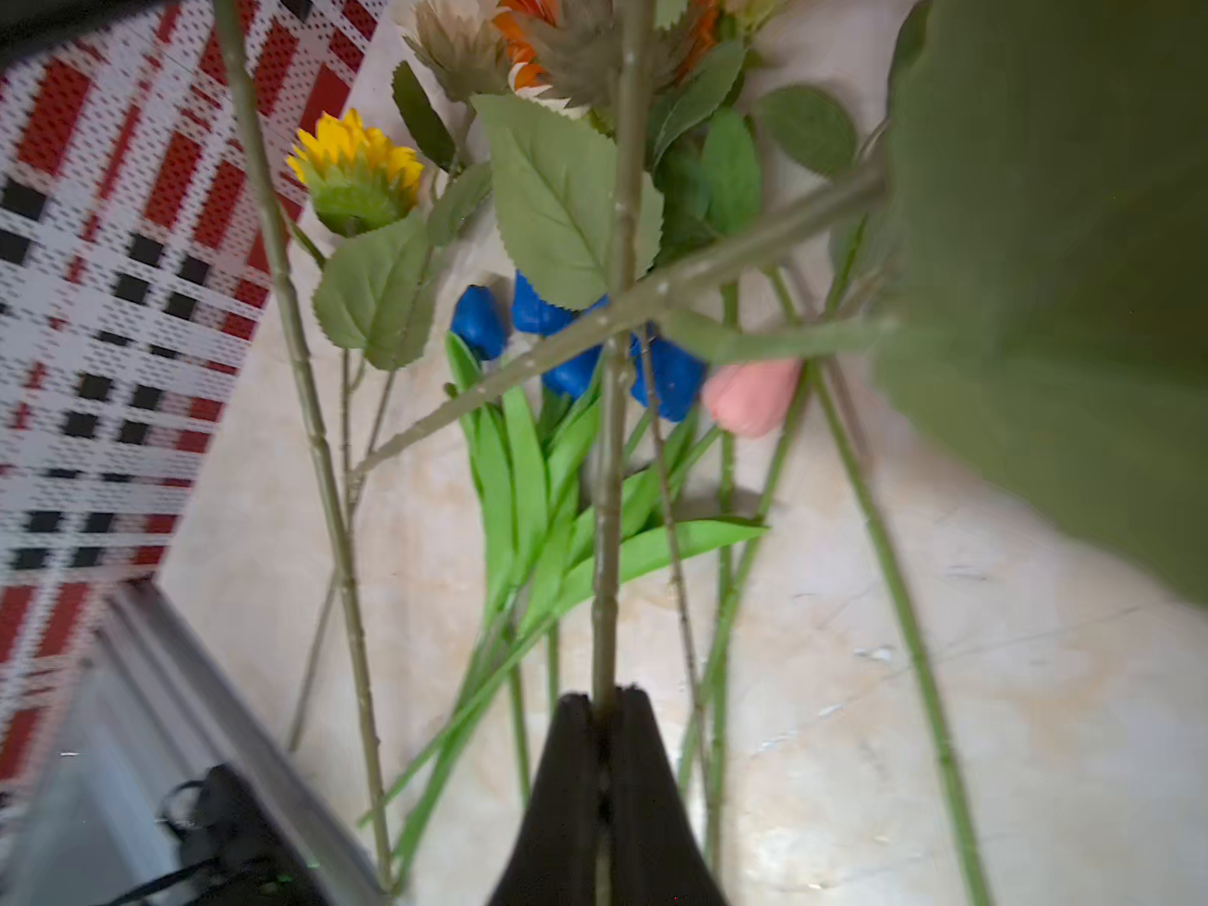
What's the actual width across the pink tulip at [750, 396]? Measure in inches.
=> approximately 1.5 inches
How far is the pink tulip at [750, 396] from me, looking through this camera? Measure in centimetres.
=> approximately 21.8 centimetres
